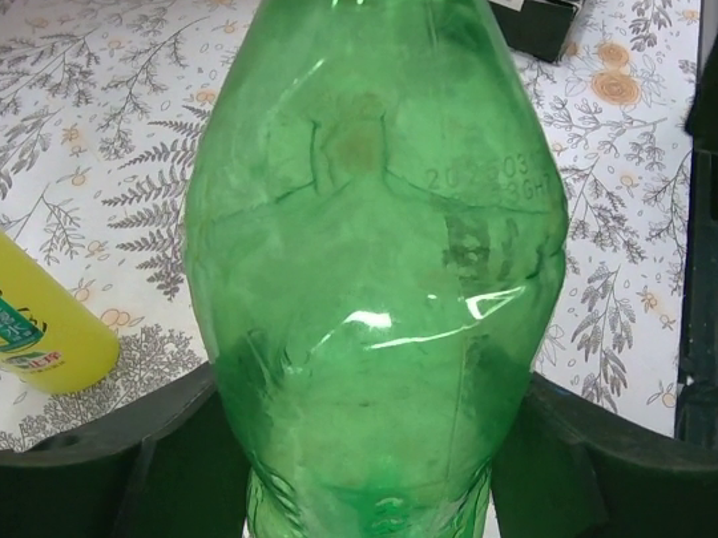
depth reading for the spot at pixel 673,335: 310 mm
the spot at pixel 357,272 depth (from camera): 66 mm
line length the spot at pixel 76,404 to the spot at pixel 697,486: 301 mm
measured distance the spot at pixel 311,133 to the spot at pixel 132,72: 401 mm
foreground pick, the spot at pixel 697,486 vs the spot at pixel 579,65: the spot at pixel 697,486
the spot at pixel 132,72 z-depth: 404 mm
